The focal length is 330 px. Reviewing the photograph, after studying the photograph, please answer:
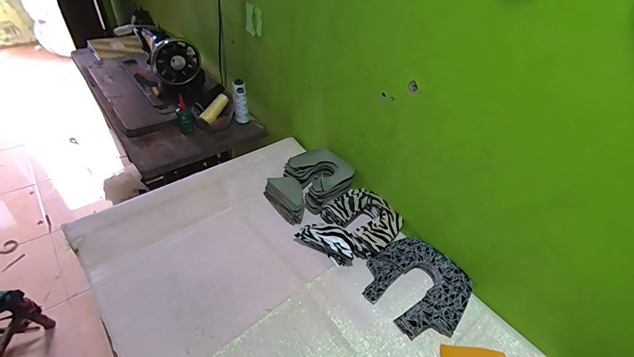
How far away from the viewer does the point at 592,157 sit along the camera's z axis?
0.437 meters

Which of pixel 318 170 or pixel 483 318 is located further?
pixel 318 170

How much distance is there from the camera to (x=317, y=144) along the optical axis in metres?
0.957

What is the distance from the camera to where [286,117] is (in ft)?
3.471

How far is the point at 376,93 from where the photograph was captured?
68.8 cm

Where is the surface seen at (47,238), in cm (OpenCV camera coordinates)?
(-129.8, 29.0, 156.8)

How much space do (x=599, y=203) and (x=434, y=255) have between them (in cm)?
32.0

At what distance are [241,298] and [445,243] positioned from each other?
0.441 meters

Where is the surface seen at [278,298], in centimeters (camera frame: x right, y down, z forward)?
(-7.6, 23.6, 64.2)

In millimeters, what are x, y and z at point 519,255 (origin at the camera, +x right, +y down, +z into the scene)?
(361, 136, 580)

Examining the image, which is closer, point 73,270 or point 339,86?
point 339,86

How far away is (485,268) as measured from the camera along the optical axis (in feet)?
2.116

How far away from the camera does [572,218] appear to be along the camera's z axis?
0.483m

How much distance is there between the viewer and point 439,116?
0.598 meters

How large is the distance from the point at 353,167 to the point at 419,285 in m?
0.332

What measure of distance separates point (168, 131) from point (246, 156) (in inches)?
10.73

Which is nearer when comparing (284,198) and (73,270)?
(284,198)

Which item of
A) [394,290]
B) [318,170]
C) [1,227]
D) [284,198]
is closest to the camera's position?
[394,290]

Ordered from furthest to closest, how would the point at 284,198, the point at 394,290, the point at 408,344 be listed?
the point at 284,198 > the point at 394,290 > the point at 408,344

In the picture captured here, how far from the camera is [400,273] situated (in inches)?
27.13

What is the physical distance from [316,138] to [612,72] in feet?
2.212

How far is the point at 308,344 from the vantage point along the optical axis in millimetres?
580

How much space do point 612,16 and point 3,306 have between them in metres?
1.608
